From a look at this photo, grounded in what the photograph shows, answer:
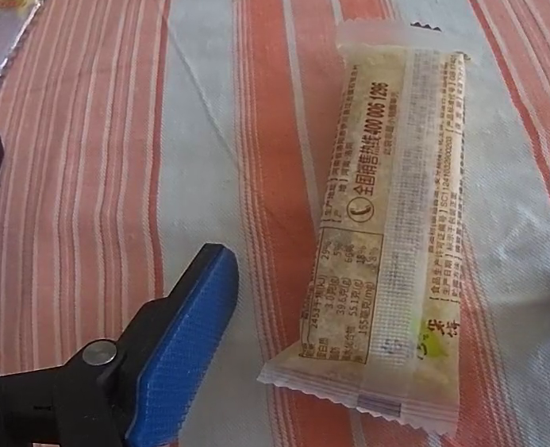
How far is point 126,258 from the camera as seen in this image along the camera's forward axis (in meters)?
0.14

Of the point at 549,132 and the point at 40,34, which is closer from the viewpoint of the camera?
the point at 549,132

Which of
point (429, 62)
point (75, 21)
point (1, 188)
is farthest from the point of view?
point (75, 21)

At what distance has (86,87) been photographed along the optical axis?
165 mm

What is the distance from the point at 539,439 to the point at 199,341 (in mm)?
80

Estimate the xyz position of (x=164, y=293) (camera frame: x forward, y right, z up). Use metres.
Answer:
(0.131, -0.030, -0.020)

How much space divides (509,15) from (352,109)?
0.217 ft

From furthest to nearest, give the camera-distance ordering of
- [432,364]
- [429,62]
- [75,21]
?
[75,21] → [429,62] → [432,364]

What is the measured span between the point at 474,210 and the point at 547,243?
0.069ft

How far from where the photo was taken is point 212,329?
0.11 m

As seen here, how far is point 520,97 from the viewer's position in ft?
0.41

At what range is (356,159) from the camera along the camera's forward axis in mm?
123

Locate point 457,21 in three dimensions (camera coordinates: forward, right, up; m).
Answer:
(0.139, 0.057, 0.064)

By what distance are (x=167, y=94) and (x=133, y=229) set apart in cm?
4.6

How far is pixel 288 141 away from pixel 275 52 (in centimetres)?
3.4

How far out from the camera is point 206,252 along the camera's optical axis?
0.392 feet

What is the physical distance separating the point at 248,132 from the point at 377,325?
0.07 metres

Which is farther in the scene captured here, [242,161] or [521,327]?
[242,161]

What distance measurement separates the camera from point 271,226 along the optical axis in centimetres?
13.1

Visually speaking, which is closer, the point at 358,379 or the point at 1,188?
the point at 358,379

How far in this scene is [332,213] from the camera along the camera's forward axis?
12.1 centimetres

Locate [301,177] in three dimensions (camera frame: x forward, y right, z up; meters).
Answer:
(0.134, 0.007, 0.013)

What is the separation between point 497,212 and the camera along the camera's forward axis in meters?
0.12
